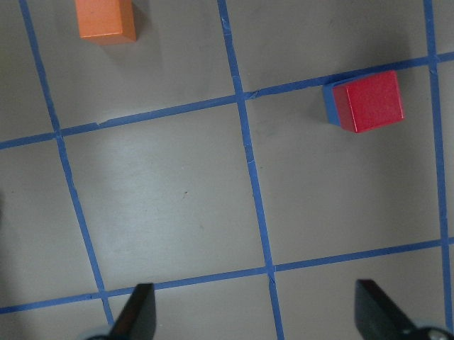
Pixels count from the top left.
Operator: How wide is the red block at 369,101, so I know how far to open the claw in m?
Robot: 0.062 m.
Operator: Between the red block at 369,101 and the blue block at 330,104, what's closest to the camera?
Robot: The red block.
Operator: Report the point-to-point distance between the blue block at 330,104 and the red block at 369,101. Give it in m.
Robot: 0.073 m.
